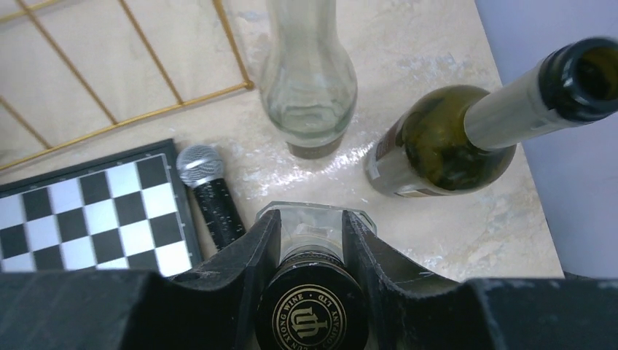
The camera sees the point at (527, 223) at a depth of 38.7 cm.
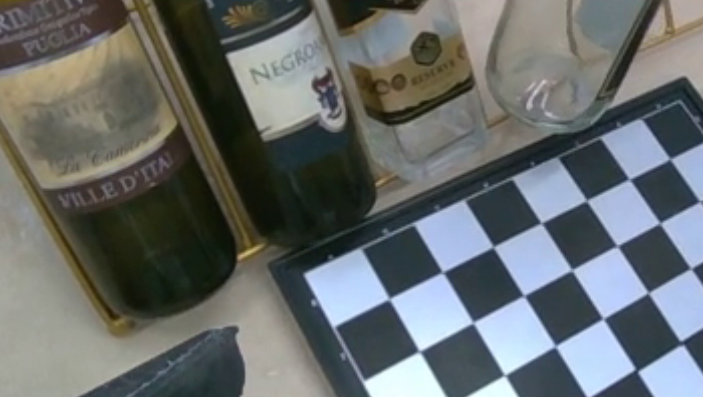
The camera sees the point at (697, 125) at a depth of 56.3 cm.
